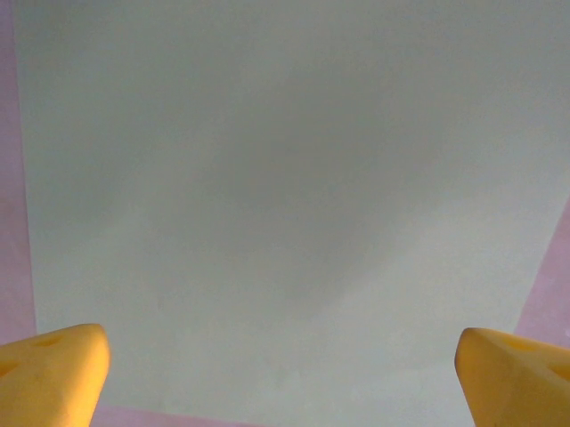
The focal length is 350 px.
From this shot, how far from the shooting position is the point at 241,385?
15.2cm

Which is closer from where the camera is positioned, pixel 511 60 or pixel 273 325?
pixel 511 60

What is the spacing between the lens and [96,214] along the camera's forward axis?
12.9cm

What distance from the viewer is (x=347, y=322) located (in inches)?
5.58

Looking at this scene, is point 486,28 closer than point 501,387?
No

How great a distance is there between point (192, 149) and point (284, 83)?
38mm

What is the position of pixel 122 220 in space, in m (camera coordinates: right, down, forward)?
(-0.058, 0.001, 0.129)

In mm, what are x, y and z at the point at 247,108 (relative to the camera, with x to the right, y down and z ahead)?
(-11, -36, 117)

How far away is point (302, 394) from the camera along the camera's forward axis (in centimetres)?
15.3

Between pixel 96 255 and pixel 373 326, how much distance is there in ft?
0.370

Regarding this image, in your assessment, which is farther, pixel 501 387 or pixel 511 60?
pixel 511 60

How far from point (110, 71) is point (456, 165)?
4.77 inches

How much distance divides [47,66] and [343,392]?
0.168m

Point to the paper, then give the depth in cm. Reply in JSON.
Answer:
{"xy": [285, 197], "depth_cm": 12.6}

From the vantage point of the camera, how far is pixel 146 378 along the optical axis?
151 mm

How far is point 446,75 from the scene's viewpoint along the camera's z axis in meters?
0.113

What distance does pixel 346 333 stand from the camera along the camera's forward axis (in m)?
0.143

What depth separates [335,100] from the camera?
0.380 ft
